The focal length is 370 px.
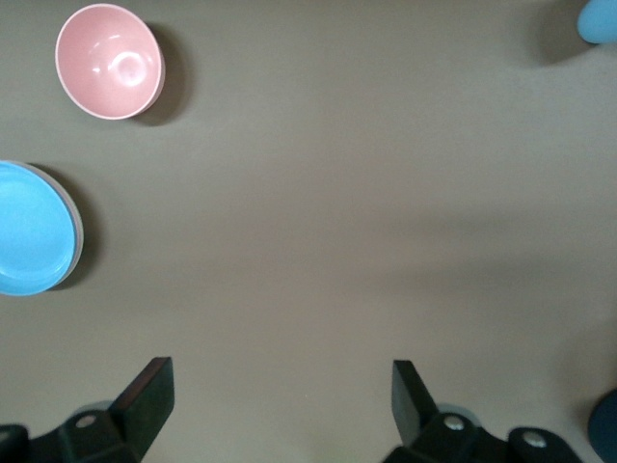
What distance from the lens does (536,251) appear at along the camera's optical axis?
54.6cm

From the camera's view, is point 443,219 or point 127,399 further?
point 443,219

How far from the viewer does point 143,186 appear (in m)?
0.552

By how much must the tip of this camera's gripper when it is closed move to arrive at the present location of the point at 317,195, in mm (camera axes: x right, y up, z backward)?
(21, 114, -376)

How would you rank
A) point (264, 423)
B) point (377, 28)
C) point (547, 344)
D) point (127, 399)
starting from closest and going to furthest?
point (127, 399) < point (377, 28) < point (547, 344) < point (264, 423)

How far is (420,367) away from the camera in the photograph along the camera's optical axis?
59.5cm

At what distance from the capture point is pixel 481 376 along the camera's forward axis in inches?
23.39

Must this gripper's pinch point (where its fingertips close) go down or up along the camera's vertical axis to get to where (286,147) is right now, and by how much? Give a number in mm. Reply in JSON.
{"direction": "up", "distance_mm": 181}

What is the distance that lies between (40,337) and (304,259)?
46.0cm

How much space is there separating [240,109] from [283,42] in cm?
10.6

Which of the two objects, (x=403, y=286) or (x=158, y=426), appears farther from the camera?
(x=403, y=286)

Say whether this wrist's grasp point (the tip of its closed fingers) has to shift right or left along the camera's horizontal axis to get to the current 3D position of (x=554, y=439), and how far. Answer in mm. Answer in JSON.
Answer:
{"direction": "right", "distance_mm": 74}

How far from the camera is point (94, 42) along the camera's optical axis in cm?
48.5

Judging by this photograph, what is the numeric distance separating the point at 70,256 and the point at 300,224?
340 millimetres

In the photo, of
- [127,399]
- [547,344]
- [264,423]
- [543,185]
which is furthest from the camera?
[264,423]

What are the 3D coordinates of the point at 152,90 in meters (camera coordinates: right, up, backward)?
(-0.215, 0.194, -0.504)

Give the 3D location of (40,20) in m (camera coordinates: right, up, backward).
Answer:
(-0.372, 0.291, -0.509)

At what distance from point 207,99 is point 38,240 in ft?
1.105

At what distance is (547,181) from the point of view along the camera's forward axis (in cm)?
52.5

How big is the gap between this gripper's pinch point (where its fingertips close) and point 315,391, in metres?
0.492

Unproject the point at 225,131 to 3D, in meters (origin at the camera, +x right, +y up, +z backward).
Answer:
(-0.122, 0.144, -0.528)

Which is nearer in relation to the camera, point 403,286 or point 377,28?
point 377,28

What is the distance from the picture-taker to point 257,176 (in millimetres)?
538

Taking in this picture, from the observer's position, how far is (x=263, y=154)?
53.2 cm

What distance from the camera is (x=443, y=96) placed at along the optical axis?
1.662 ft

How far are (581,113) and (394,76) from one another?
261 mm

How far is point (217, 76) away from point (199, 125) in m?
0.072
